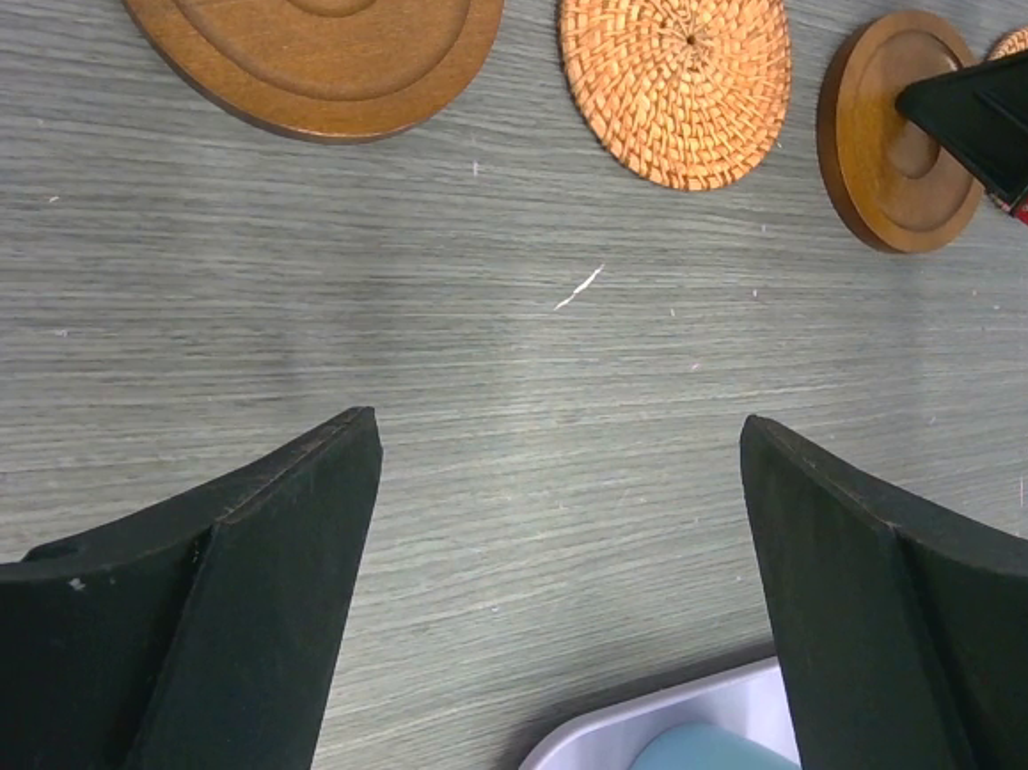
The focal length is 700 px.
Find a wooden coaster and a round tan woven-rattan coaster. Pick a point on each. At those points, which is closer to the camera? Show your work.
Wooden coaster: pixel (329, 29), depth ≈ 19.8 cm
Round tan woven-rattan coaster: pixel (672, 11), depth ≈ 25.5 cm
Compare the depths: 19.8 < 25.5
Closer to the camera: wooden coaster
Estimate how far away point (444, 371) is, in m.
0.231
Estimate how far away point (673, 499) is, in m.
0.279
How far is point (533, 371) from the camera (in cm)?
24.6
